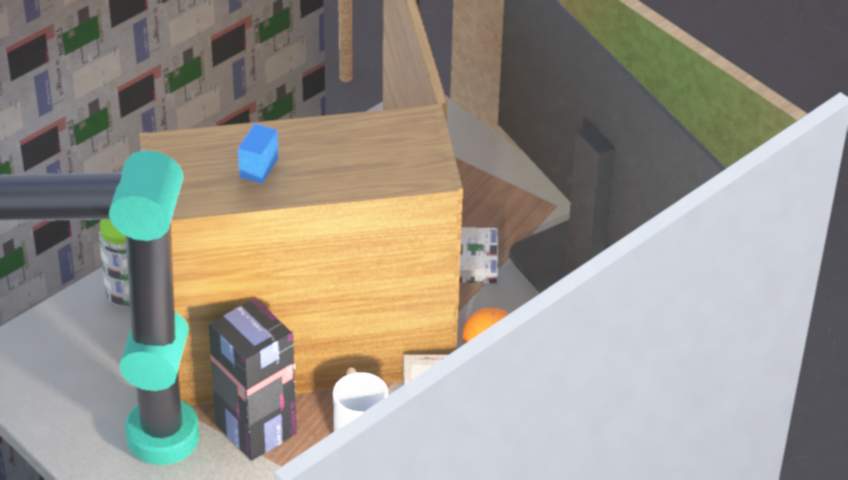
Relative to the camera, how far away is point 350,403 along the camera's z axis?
316.3 cm

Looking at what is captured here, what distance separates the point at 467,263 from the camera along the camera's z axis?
3.374 metres

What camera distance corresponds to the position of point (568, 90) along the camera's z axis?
3239 mm

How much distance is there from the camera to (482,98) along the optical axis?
373.6 cm

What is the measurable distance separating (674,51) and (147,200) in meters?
0.876

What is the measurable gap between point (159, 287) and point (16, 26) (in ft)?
2.086

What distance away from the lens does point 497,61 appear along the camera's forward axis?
3652mm

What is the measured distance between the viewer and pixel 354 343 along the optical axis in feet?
10.429

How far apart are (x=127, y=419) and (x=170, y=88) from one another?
723 mm

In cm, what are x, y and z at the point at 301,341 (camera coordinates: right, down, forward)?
(-16.5, 13.7, 315.9)

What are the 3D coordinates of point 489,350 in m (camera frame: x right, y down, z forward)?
(0.075, 0.126, 2.667)

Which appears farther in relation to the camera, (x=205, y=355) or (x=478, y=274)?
(x=478, y=274)

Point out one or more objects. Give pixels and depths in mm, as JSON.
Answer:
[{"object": "monitor", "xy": [588, 138], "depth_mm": 3194}]

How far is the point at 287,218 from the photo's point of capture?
117.73 inches

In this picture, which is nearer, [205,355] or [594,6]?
[205,355]

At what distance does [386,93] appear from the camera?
3579 mm

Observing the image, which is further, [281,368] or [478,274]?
[478,274]

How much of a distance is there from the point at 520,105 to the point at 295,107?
666mm
